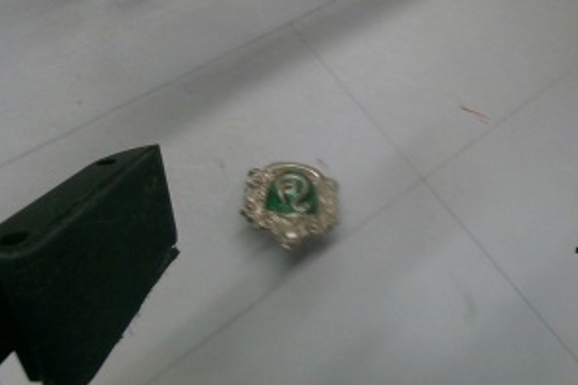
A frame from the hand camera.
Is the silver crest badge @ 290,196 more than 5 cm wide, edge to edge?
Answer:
No
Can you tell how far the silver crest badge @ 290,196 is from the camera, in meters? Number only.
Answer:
0.147
